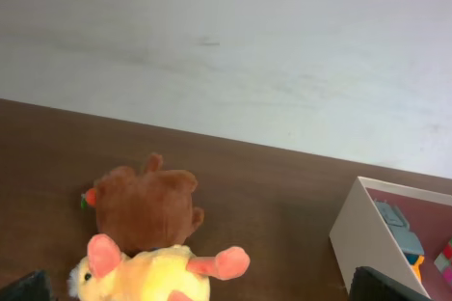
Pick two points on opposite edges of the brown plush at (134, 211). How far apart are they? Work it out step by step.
True span: about 10.2 cm
Endpoints: (97, 226), (195, 187)
Apparent span = sqrt((195 - 97)^2 + (226 - 187)^2) = 105 px
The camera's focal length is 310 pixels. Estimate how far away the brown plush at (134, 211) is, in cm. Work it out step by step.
Depth = focal length * true span / apparent span = 310 * 10.2 / 105 = 30.1 cm
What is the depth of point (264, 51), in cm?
54.6
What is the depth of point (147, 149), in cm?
53.5
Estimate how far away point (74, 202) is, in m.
0.38
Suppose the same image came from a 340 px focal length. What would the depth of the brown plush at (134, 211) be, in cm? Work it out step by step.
Depth = focal length * true span / apparent span = 340 * 10.2 / 105 = 33.0 cm
